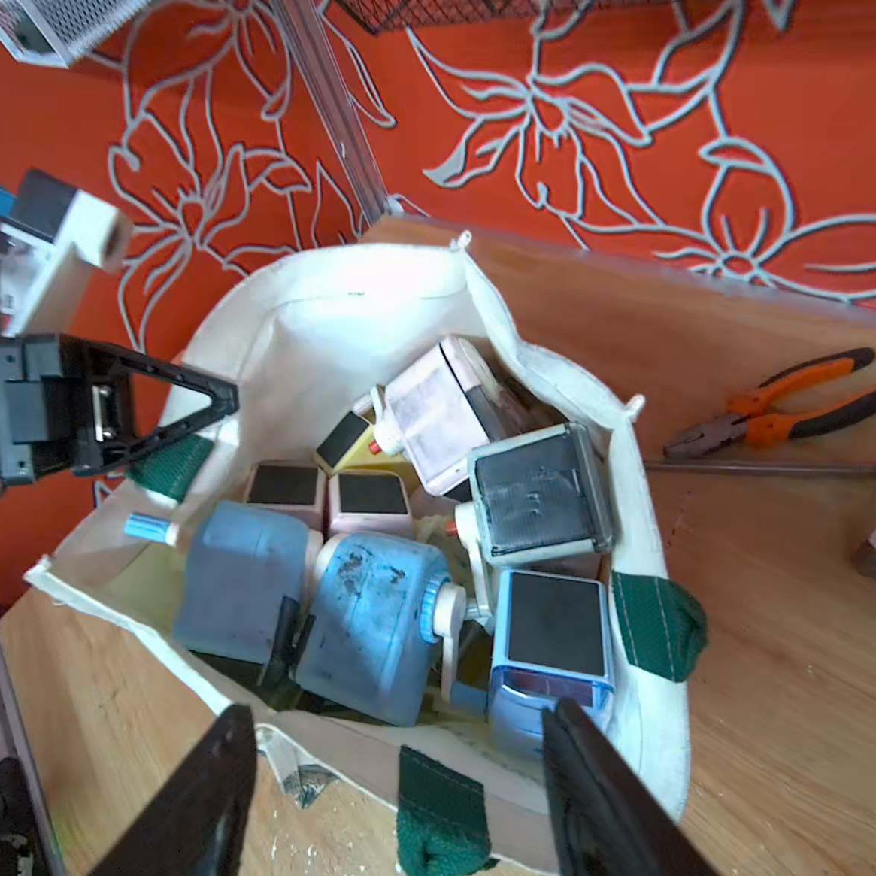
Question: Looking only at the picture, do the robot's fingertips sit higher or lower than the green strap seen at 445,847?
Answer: higher

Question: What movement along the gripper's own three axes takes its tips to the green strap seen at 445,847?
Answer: 0.6 inches to the right, then 4.8 inches down, then 1.7 inches forward

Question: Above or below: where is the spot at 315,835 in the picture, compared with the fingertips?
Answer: below

